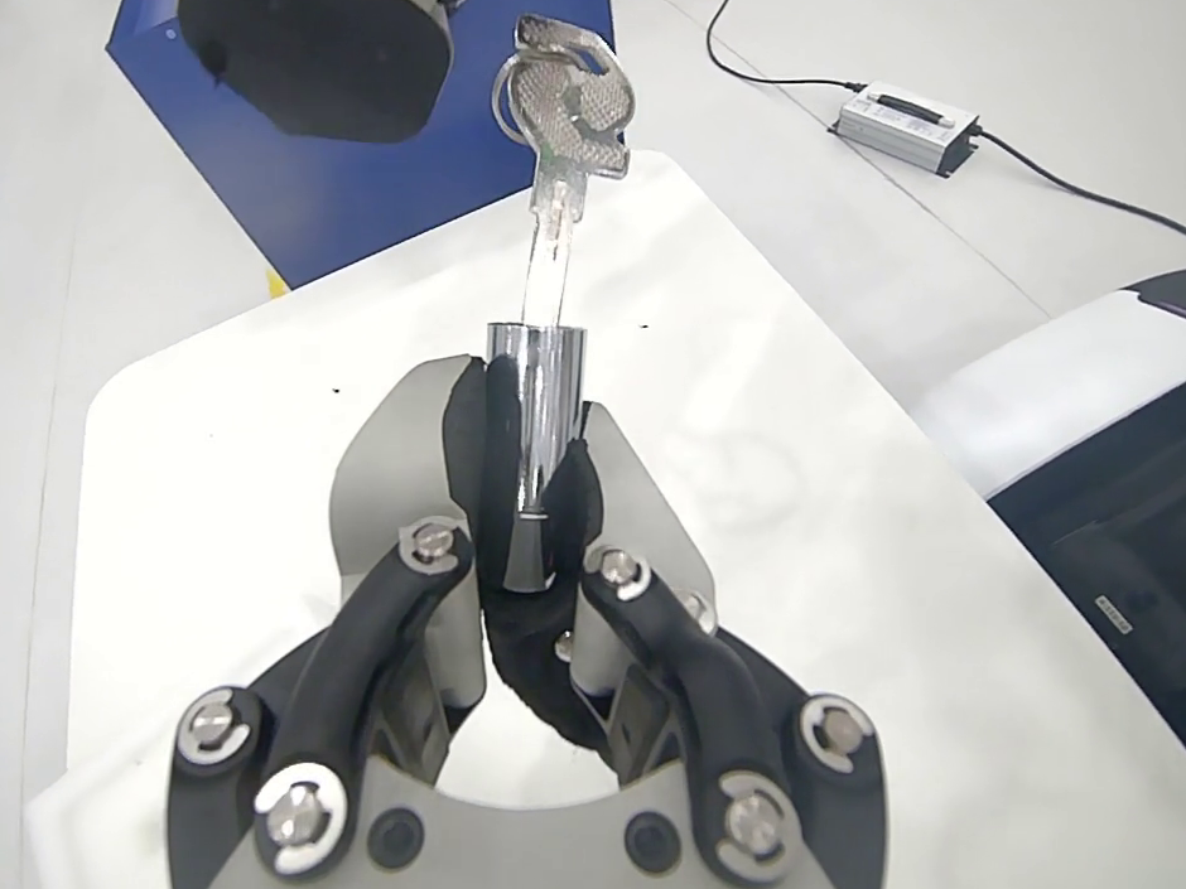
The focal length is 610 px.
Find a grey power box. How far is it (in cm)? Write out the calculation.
Position in the image: (930, 134)
Edge pixels: (847, 102), (972, 150)
Size in pixels = √((972 − 847)² + (150 − 102)²) = 134 px
Real size ≈ 28.4 cm
Distance = focal length × real size / size in pixels = 610 × 28.4 / 134 = 129.3 cm
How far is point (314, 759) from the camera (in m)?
0.064
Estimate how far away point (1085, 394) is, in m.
0.621
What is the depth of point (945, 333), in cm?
108.2
